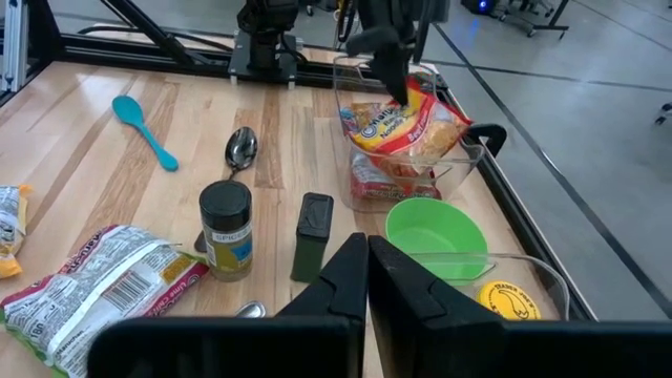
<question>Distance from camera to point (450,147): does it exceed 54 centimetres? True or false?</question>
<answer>False.</answer>
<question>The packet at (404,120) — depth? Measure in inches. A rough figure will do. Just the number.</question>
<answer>17</answer>
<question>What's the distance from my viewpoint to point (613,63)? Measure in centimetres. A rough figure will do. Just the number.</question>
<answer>397</answer>
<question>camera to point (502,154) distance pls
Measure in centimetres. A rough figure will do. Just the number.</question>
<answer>225</answer>
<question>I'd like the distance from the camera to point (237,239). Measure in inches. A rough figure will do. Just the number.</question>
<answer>12</answer>
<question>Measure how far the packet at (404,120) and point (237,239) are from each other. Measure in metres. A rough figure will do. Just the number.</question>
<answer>0.26</answer>
